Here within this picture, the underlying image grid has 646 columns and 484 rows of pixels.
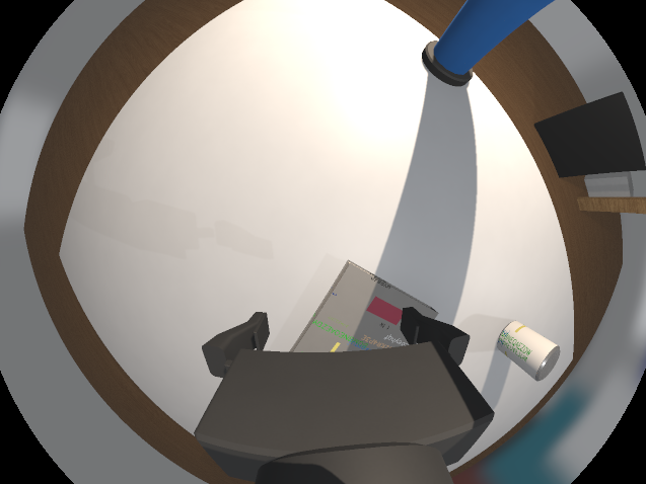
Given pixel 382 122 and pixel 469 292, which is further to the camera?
pixel 469 292

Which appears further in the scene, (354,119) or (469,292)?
(469,292)

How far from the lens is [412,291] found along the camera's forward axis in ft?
0.883

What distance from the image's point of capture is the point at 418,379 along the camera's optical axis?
7.1 cm

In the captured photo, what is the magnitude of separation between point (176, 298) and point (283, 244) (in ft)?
0.642

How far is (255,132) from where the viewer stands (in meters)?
0.247

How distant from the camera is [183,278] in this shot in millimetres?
269

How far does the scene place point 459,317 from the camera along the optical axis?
0.901 feet

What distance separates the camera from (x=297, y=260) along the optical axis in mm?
265

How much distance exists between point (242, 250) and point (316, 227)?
100 millimetres

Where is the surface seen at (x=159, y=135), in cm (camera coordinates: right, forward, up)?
(-25.9, 24.4, 17.0)

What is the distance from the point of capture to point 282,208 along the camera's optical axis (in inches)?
10.15

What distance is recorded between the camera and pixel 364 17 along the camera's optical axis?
21.9cm

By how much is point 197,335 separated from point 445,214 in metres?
0.410

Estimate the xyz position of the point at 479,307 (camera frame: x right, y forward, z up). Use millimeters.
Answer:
(251, 273, -105)

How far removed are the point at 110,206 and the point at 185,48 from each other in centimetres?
32.6
